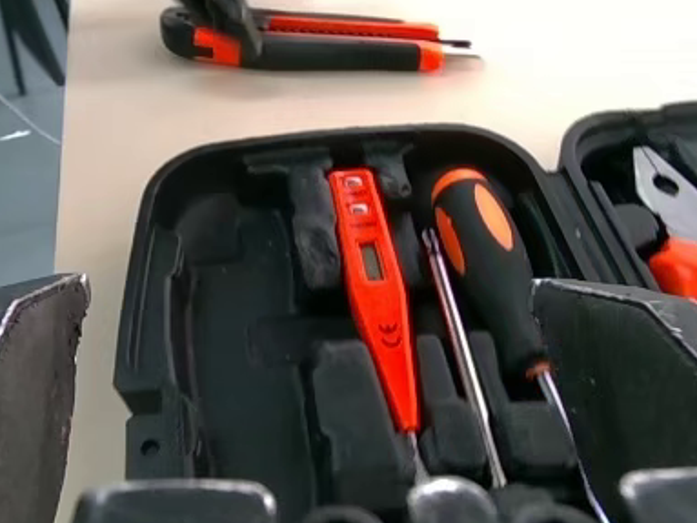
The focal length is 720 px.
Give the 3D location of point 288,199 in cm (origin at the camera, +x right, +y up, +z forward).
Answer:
(-2.2, 2.2, 25.9)

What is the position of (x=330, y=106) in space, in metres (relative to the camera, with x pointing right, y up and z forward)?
(-0.009, 0.070, 0.331)

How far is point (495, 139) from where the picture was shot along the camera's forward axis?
0.894 ft

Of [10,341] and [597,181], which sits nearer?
[10,341]

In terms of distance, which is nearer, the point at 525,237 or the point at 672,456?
the point at 672,456

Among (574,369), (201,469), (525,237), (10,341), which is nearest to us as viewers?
(10,341)

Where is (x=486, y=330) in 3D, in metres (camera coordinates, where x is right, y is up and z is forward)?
(0.042, -0.021, 0.230)

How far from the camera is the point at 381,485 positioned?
0.19 metres

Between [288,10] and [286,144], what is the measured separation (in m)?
0.15

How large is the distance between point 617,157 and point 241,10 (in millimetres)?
177

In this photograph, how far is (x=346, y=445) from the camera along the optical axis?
19.1cm

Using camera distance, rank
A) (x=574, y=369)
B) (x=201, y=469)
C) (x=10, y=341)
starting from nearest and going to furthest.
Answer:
1. (x=10, y=341)
2. (x=574, y=369)
3. (x=201, y=469)

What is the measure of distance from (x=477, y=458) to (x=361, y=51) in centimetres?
21.8

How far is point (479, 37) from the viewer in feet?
1.24

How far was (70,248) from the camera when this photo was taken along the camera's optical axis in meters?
0.26

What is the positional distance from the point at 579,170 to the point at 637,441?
0.20 metres

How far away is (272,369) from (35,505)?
0.504ft

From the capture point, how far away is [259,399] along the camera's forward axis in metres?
0.22

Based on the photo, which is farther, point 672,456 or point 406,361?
point 406,361

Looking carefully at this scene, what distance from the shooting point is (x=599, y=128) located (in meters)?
0.28

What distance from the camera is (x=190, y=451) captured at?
186mm

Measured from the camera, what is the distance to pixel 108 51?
1.162ft
